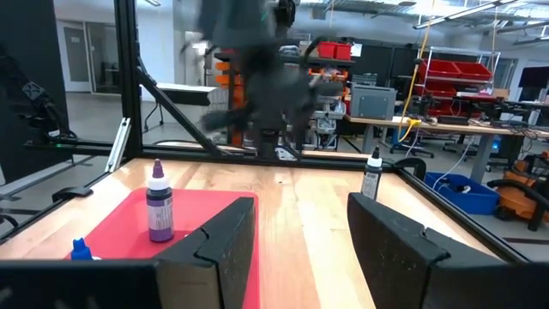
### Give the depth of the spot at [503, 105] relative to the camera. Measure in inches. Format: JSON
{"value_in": 110.4}

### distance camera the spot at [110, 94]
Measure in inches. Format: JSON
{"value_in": 159.5}

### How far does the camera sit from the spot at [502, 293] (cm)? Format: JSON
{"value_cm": 4.3}

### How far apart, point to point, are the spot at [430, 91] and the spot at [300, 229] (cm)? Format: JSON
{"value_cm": 314.9}

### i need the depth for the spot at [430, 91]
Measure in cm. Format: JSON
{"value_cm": 301.5}

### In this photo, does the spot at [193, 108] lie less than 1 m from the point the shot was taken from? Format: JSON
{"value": false}

